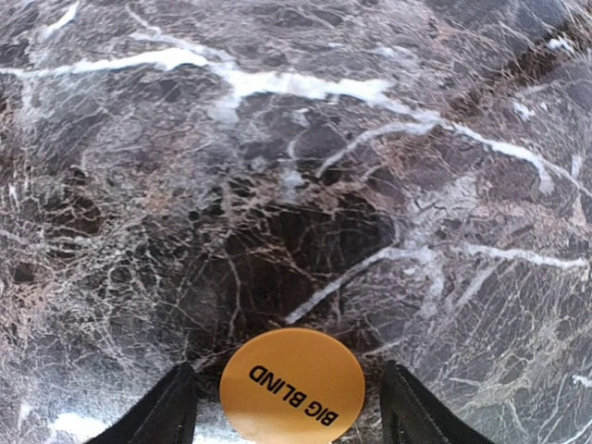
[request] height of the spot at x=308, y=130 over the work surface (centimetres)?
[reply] 0.0 cm.
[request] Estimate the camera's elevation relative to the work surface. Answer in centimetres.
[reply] 10.0 cm.
